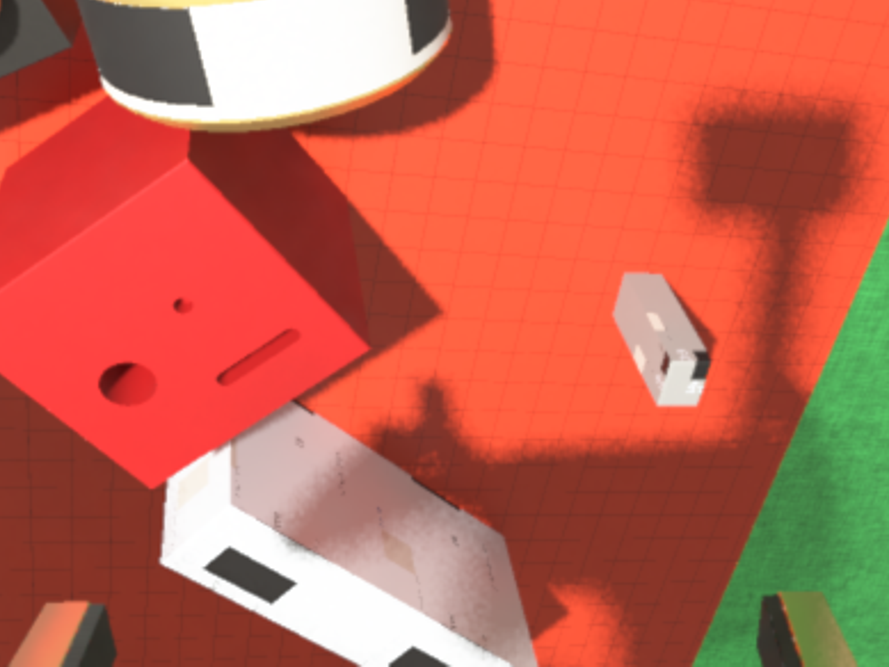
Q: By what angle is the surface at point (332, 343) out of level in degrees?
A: 0
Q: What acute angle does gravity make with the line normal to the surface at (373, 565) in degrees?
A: 90
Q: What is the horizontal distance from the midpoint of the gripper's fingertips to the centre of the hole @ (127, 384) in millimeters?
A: 75
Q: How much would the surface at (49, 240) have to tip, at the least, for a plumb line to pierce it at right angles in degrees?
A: 89
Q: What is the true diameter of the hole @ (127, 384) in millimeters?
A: 14
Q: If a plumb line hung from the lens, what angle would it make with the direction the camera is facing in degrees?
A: 38
